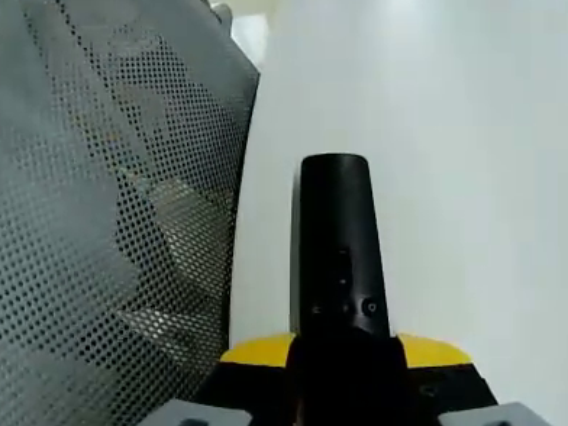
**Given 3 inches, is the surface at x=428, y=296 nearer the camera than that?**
Nope.

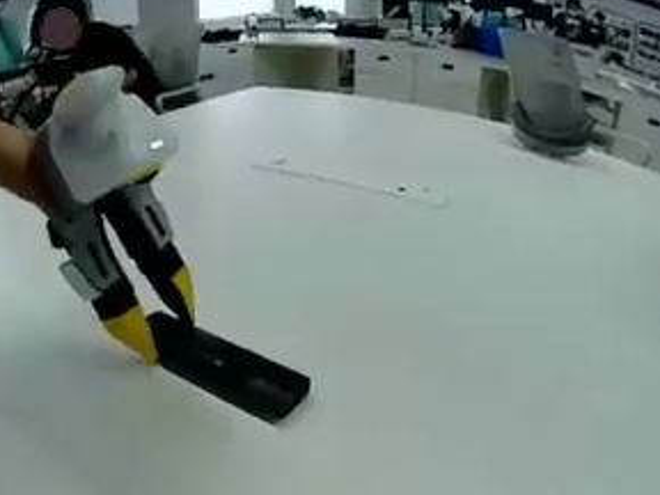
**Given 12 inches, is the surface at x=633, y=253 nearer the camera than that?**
Nope.

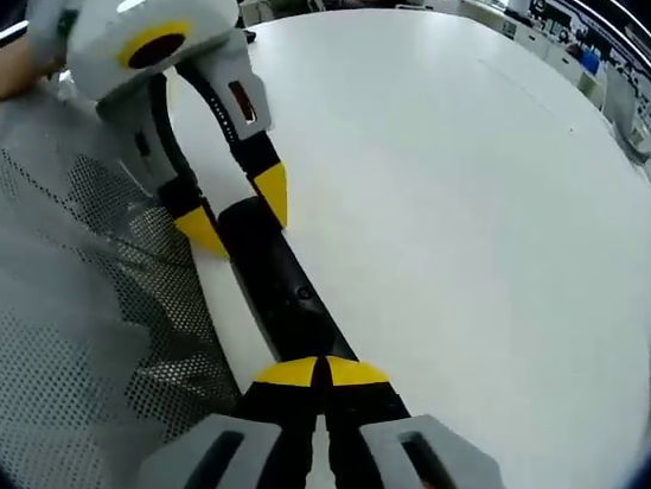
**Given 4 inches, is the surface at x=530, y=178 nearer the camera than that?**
Nope.

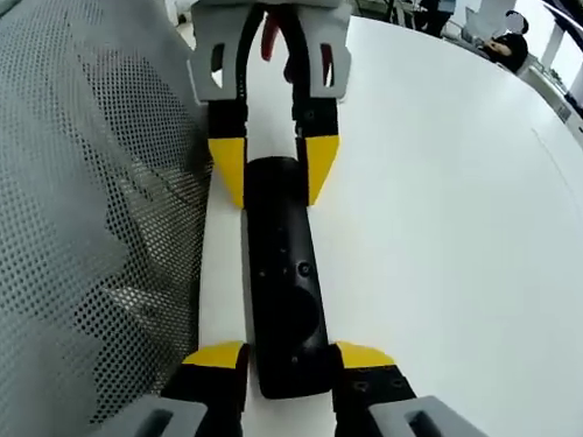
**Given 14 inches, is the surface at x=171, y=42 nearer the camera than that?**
Yep.

